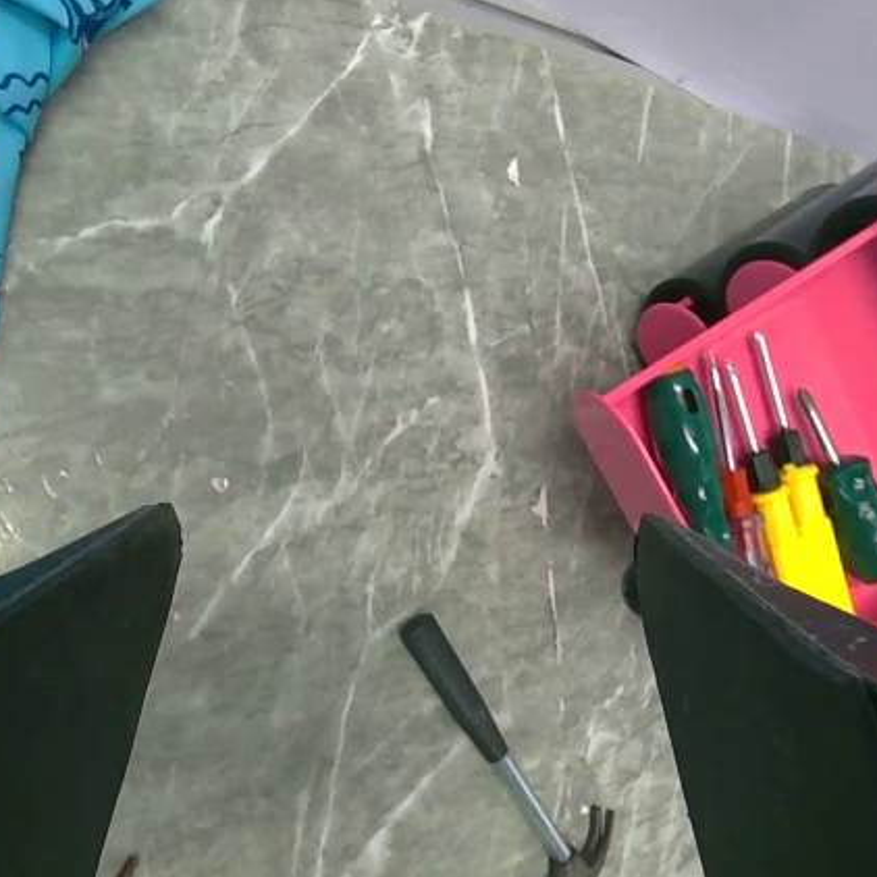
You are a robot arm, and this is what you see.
Tell me the sideways offset of the green-handled screwdriver @ (871, 530) relative to the end effector. Give it in centimeters. Return JSON. Count right as positive.

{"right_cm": 20.3}

Which side would I find the hammer @ (572, 873) on relative to my fingers, left or right? Return JSON.

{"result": "right"}

Which way must you shift to be aligned with the yellow-handled screwdriver @ (826, 578): left or right? Return JSON.

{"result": "right"}

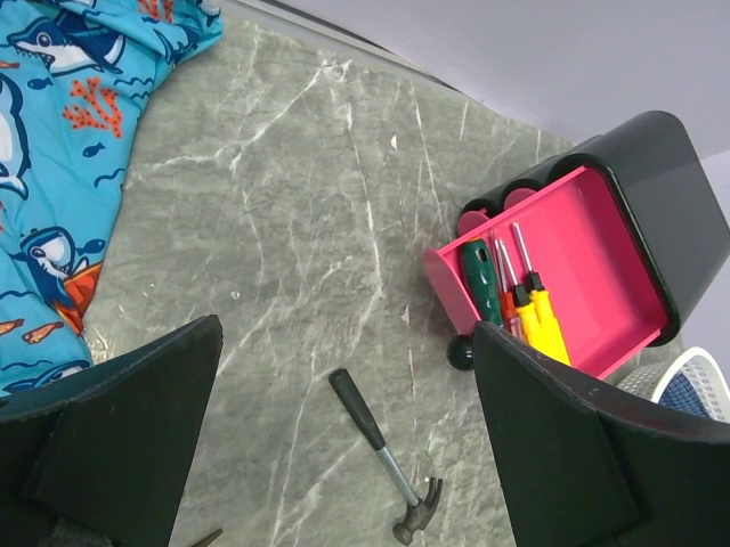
Tell me the sideways offset of the green-handled screwdriver @ (477, 264) relative to the end effector. Give it in centimeters. Return JSON. Positive means right.

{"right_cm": 9.8}

Which side would I find the yellow-handled screwdriver @ (538, 295) on relative to my fingers, left or right? Return JSON.

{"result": "right"}

Which way must you shift to be aligned with the hammer @ (419, 509): left or right? Return JSON.

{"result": "right"}

